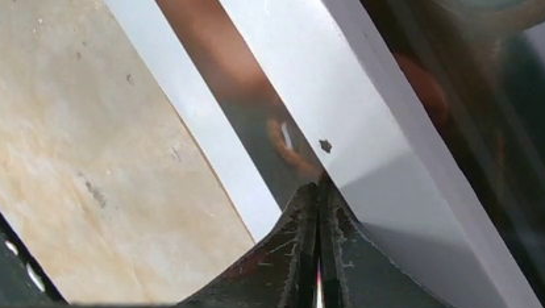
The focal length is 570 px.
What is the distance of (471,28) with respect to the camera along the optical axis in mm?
107

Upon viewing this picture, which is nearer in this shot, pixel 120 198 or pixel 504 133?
pixel 504 133

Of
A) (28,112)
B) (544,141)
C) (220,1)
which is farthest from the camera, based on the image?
(28,112)

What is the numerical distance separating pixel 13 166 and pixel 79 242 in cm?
4.2

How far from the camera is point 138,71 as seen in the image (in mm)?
176

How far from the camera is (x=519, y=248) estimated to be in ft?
0.402

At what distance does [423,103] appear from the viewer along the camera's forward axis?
120 mm

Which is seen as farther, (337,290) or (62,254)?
(62,254)

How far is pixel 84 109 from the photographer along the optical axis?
0.201 metres

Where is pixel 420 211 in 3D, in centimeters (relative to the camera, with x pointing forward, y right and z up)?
(11.7, 3.1, -1.2)

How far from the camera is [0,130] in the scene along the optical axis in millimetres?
240

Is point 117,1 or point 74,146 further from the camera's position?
point 74,146

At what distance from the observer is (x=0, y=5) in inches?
7.93

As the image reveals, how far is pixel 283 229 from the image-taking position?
0.111m

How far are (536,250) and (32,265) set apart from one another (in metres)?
0.233

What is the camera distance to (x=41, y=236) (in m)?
0.262

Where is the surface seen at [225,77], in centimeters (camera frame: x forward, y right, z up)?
(14.5, -1.1, 2.0)

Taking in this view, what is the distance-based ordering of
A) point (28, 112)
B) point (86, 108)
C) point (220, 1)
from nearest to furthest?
1. point (220, 1)
2. point (86, 108)
3. point (28, 112)

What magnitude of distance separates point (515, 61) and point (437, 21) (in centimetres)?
1.7

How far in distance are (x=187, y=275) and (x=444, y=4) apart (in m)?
0.141

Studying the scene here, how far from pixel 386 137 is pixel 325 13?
27 millimetres

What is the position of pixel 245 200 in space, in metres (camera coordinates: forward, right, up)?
(0.164, -0.007, -0.013)

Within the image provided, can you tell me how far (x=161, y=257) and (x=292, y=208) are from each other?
103mm
